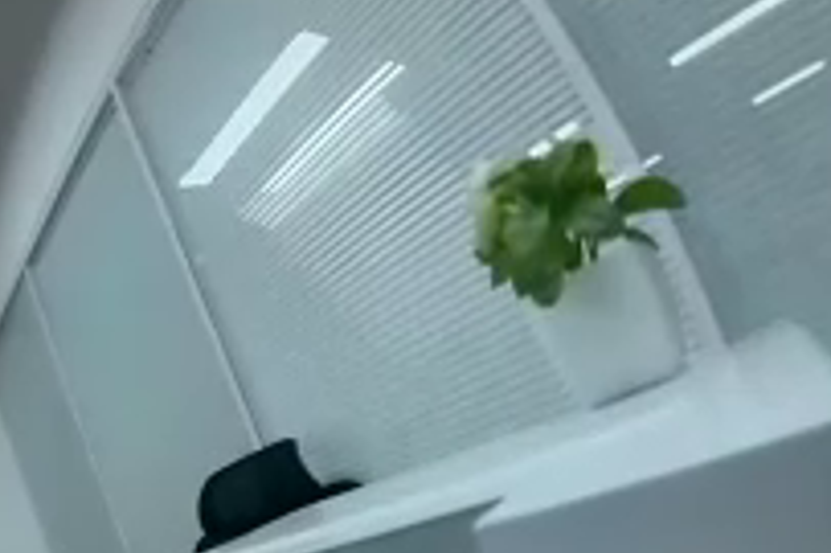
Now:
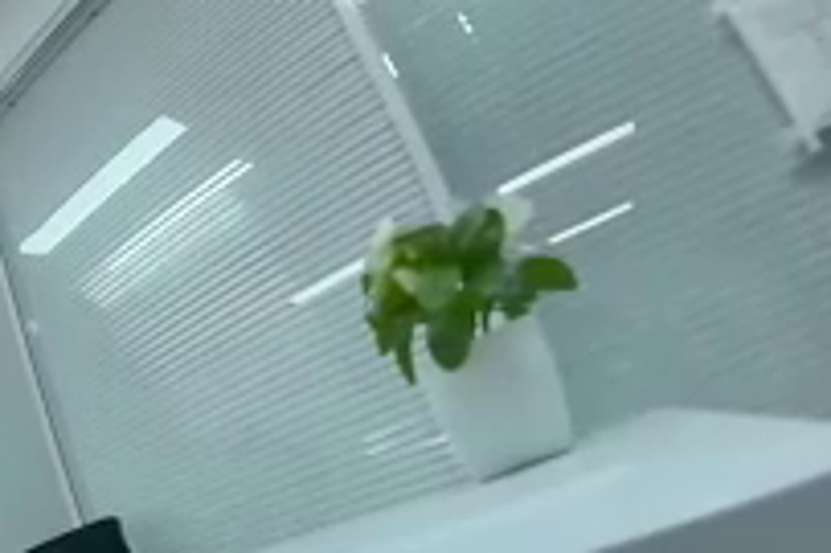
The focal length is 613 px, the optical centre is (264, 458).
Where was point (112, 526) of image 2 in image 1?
[288, 447]
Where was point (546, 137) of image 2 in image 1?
[695, 12]
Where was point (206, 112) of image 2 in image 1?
[344, 24]
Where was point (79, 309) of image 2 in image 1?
[246, 234]
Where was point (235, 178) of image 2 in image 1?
[385, 84]
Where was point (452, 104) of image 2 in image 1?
out of view
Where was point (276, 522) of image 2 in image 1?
[447, 435]
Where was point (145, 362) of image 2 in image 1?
[310, 285]
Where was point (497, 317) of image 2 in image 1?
[593, 250]
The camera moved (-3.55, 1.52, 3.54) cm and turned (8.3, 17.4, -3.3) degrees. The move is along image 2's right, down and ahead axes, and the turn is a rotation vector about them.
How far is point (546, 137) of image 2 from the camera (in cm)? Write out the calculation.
In image 1: (695, 12)
Lens distortion: too large to triangulate
Depth by eye ≈ 85.7 cm
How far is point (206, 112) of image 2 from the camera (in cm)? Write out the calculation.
In image 1: (344, 24)
Lens distortion: too large to triangulate
Depth by eye ≈ 118.1 cm
